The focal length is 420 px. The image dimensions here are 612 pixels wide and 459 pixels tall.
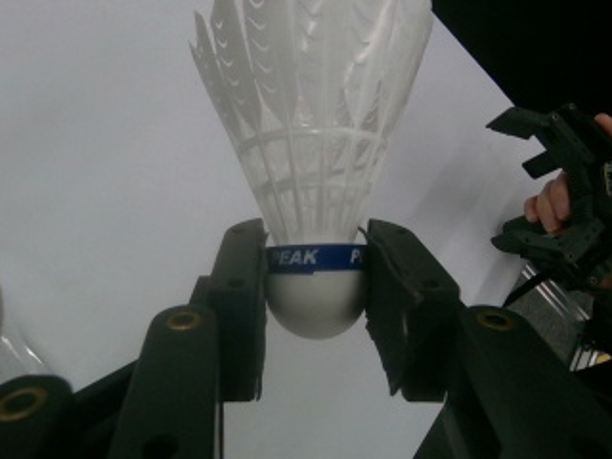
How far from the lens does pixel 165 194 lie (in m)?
0.30

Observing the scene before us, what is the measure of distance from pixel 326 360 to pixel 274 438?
6.7cm

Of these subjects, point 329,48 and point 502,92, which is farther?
point 502,92

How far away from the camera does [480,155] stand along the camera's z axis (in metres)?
0.46

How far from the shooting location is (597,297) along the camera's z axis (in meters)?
0.40

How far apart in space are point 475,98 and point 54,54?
418 millimetres

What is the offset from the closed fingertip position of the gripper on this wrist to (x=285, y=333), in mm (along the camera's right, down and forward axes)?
(-17, 70, 194)

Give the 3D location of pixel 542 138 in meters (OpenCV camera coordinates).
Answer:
(0.182, -0.070, 0.332)

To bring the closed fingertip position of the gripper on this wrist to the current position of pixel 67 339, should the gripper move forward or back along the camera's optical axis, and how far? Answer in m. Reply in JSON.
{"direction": "forward", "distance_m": 0.131}

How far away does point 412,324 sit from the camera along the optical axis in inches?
3.06

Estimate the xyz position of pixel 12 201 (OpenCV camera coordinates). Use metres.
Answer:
(-0.188, -0.018, 0.251)

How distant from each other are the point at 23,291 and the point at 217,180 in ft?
0.49

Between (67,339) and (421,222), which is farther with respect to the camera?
(421,222)

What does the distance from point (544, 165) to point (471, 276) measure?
0.380 ft

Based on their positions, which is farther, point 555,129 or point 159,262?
point 555,129

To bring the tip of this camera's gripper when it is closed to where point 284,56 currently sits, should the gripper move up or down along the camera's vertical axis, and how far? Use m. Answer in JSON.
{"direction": "up", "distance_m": 0.042}

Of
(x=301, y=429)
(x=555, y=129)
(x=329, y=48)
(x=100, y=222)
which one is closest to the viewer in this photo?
(x=329, y=48)

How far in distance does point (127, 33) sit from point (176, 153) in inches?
4.23

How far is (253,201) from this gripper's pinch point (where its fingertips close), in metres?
0.22

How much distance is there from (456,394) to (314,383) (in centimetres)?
24.7

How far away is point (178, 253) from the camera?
290 millimetres

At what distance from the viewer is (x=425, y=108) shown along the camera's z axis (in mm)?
441

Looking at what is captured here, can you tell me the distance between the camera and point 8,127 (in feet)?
0.86

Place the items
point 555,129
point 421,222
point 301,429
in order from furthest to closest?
point 421,222 > point 555,129 > point 301,429

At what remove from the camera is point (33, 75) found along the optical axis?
0.28 m

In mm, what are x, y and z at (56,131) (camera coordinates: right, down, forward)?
(-173, -68, 274)

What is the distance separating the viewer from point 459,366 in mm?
75
